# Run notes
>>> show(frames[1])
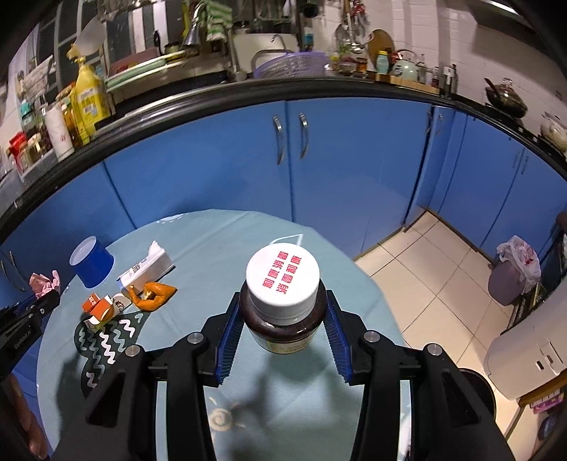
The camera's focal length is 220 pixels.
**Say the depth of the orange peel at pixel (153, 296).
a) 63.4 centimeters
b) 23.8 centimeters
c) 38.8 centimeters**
b) 23.8 centimeters

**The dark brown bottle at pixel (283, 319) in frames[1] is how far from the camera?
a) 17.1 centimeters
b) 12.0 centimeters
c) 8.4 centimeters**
c) 8.4 centimeters

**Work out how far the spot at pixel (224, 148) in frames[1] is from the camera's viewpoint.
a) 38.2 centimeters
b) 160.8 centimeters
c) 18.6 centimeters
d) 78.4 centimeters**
a) 38.2 centimeters

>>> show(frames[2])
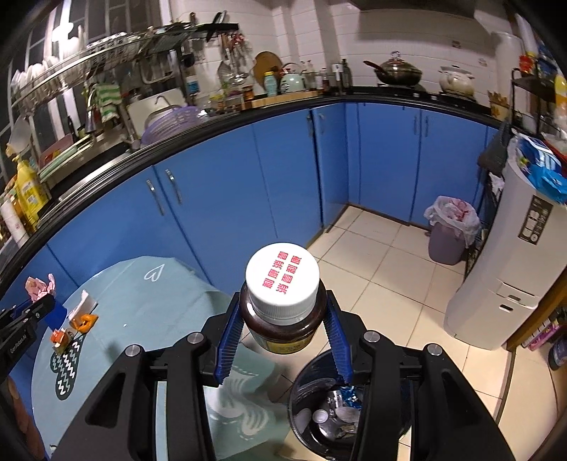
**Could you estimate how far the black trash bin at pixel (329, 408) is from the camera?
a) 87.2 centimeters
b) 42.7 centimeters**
b) 42.7 centimeters

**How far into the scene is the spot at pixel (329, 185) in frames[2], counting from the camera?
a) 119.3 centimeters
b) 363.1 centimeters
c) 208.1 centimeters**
a) 119.3 centimeters

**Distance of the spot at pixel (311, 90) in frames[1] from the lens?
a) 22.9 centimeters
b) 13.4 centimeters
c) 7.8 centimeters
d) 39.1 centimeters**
d) 39.1 centimeters

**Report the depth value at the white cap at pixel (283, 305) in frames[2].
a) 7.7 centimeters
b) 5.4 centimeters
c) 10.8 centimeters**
a) 7.7 centimeters

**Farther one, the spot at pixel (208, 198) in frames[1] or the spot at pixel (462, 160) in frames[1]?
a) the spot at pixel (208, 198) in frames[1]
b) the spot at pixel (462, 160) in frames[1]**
b) the spot at pixel (462, 160) in frames[1]

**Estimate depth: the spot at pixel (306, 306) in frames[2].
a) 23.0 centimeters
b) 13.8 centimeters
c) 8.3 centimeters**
c) 8.3 centimeters

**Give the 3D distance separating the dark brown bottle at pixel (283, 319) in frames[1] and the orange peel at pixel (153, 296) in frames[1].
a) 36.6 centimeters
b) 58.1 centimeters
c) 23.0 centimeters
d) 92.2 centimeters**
c) 23.0 centimeters

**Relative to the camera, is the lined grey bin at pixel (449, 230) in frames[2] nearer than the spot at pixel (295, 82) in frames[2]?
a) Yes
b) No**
a) Yes

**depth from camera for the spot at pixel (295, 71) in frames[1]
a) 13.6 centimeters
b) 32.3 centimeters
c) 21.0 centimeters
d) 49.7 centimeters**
d) 49.7 centimeters

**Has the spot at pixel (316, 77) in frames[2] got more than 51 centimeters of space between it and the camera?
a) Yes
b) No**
a) Yes

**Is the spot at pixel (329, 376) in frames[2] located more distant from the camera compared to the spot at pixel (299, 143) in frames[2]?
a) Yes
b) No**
b) No

